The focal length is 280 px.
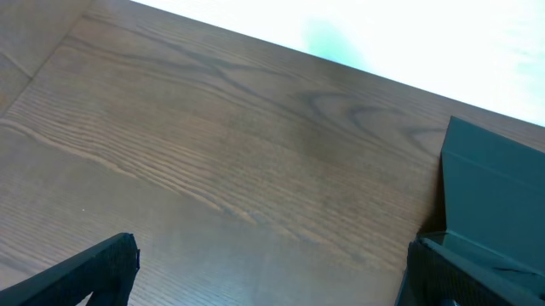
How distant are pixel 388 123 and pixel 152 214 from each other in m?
0.454

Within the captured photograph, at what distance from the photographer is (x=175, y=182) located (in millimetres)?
479

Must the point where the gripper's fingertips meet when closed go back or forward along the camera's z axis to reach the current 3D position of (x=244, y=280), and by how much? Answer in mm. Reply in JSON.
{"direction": "forward", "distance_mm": 333}

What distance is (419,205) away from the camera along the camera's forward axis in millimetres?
471

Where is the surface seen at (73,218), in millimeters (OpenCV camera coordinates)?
(-334, 108, 455)

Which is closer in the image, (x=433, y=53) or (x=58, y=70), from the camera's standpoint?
(x=433, y=53)

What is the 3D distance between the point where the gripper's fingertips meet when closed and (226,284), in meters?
0.379

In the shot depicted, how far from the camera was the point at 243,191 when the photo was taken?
476mm

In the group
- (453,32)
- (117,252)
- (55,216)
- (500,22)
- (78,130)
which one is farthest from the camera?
(78,130)

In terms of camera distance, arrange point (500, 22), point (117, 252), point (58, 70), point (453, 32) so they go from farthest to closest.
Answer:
1. point (58, 70)
2. point (453, 32)
3. point (500, 22)
4. point (117, 252)

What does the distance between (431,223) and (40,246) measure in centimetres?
64.0

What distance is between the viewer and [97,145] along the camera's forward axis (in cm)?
49.9

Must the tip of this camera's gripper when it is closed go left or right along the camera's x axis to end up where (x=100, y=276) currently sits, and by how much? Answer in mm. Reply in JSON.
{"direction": "left", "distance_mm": 48}

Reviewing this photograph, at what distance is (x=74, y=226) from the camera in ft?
1.478

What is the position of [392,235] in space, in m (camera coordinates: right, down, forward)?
(0.196, 0.135, 0.454)

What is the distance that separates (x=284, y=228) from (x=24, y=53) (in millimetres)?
585

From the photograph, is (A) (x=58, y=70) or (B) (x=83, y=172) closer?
(B) (x=83, y=172)

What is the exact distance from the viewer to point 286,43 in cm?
57.2

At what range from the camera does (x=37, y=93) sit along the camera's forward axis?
534mm

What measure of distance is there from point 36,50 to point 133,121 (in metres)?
0.248

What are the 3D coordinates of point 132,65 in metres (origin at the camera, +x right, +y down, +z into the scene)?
(-0.289, -0.178, 0.559)

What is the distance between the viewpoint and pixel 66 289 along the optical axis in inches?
2.55

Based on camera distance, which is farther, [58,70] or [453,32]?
[58,70]

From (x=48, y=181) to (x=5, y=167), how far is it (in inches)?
3.30

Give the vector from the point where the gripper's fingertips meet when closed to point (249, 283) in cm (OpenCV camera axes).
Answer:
(-3.7, 16.9, 33.2)

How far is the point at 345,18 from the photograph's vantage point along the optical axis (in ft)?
1.509

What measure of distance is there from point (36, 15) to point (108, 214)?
40.7 cm
